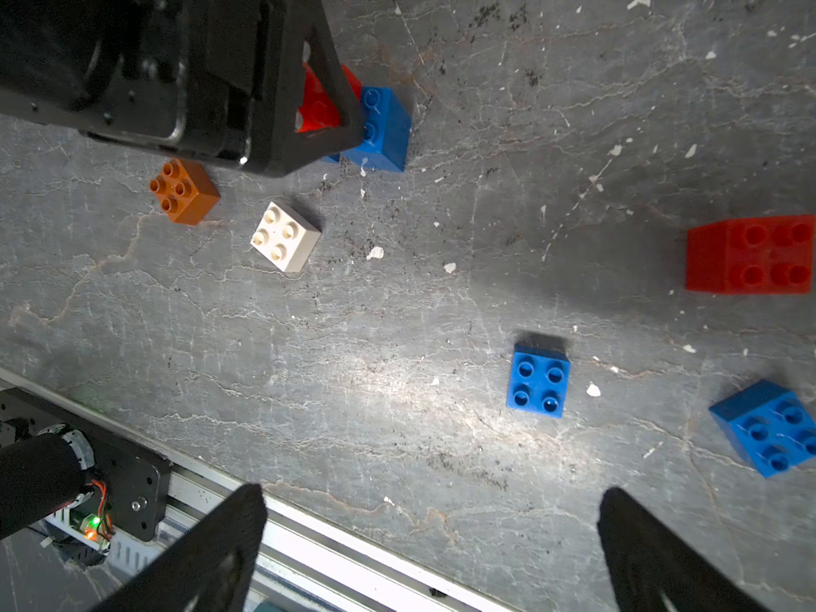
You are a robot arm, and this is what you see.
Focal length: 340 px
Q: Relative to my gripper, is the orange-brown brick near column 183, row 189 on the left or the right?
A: Easy: left.
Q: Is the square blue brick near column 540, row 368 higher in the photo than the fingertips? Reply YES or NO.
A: YES.
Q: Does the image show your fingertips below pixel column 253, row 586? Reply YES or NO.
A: NO.
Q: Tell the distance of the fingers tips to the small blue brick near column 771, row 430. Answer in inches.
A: I'd put it at 7.2 in.
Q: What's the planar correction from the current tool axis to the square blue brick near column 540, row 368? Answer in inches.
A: Move the gripper 2.3 in right and 1.1 in down.
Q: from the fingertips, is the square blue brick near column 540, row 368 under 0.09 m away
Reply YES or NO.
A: NO
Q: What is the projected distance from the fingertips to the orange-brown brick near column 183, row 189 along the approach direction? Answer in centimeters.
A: 17.9 cm from the fingertips.
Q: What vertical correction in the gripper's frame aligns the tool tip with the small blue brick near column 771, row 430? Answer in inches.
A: For the arm to point straight at the small blue brick near column 771, row 430, its up/down shift in the gripper's frame is 1.6 in down.
